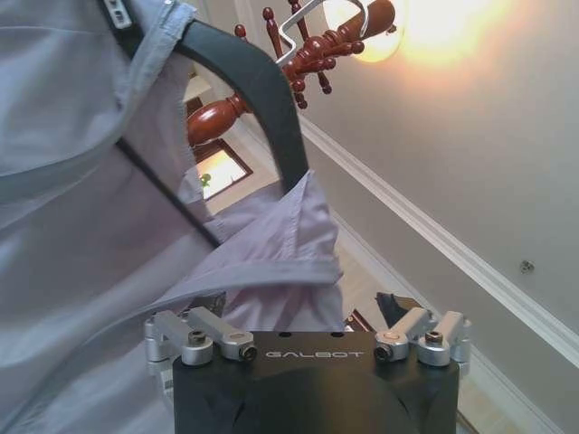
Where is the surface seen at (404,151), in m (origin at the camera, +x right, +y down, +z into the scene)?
(0.916, -0.521, 2.706)

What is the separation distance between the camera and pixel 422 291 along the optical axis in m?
3.524

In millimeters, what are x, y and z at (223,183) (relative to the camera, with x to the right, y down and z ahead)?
(-886, -525, 5134)

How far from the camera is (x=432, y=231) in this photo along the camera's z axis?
2.913m

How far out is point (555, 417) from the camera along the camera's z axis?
2.812 meters

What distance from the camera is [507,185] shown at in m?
2.071

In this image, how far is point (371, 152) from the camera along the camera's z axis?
3.112 meters

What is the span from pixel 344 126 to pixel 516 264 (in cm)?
177.8

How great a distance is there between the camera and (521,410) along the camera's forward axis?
2.984m

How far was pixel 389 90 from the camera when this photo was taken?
247.2 cm

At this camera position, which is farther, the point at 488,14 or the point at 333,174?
the point at 333,174

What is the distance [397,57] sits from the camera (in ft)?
7.339

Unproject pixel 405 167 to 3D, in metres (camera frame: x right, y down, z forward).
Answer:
(0.960, -0.412, 2.816)

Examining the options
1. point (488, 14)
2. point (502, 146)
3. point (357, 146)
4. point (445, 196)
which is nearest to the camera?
point (488, 14)

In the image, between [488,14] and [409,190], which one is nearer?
[488,14]

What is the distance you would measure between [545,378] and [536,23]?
2.484 metres

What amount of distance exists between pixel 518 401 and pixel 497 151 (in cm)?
235.4

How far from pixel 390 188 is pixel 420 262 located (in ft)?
2.438

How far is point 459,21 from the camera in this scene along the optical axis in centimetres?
176.7

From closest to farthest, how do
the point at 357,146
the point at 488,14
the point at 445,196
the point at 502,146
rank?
the point at 488,14
the point at 502,146
the point at 445,196
the point at 357,146

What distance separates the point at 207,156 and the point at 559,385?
191.08 inches

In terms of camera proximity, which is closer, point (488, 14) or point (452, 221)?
point (488, 14)

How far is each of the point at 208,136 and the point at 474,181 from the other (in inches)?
78.49
